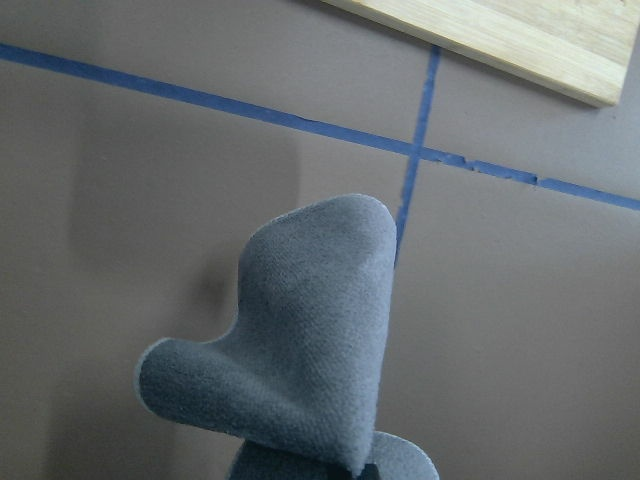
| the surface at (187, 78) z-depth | 32.6cm |
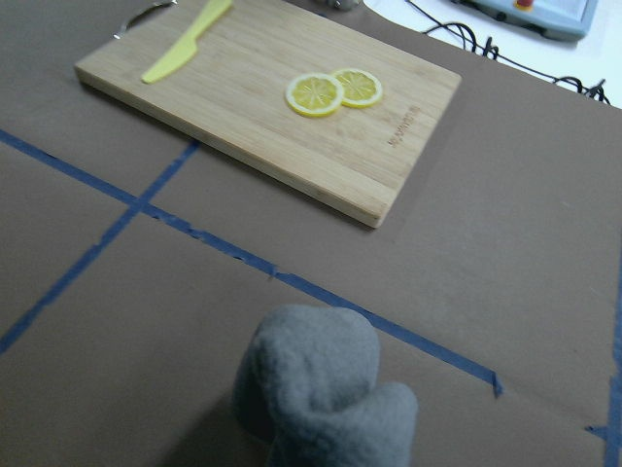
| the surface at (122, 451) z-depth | 26.5cm |
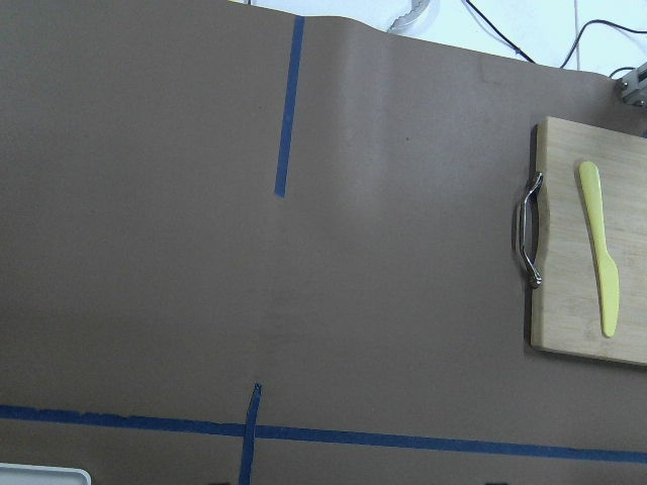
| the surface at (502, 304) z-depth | 45.2cm |
